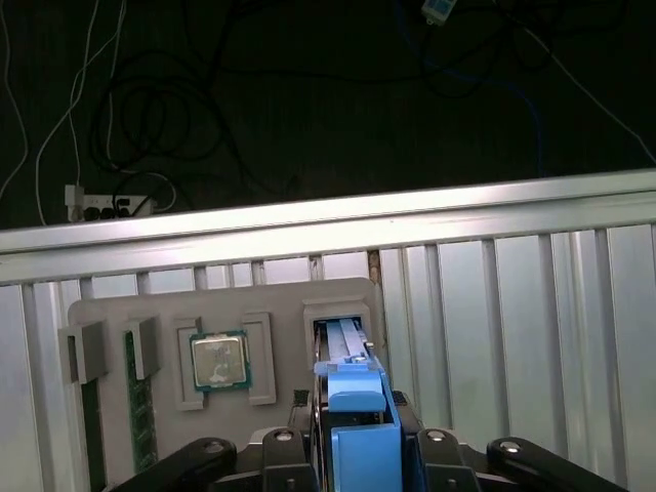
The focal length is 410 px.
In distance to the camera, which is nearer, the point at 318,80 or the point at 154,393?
the point at 154,393

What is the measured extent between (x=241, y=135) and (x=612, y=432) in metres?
1.031

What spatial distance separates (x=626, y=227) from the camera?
0.280 m

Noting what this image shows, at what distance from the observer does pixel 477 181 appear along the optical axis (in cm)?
112.0

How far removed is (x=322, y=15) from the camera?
1.097 metres

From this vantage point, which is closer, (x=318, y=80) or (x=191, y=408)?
(x=191, y=408)

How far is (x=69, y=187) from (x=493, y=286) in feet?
3.755

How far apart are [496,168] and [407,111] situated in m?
0.294

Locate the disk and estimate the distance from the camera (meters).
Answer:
[347, 354], 0.175 meters

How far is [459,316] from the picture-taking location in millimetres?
280

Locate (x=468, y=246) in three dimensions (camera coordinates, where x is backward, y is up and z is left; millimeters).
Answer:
(-280, 3, -97)

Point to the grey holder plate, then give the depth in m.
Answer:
(272, 297), 0.271 m

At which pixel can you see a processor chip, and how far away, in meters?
[217,361], 0.258 meters

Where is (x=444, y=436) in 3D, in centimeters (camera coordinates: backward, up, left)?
(-10.9, -5.0, -3.2)

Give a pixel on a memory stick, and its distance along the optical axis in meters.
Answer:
[139,415], 0.252 meters

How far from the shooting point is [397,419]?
0.404 ft

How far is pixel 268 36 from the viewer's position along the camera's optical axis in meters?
1.098

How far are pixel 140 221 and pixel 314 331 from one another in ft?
0.468

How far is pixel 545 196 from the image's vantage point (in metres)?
0.278

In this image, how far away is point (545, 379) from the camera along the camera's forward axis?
0.923ft
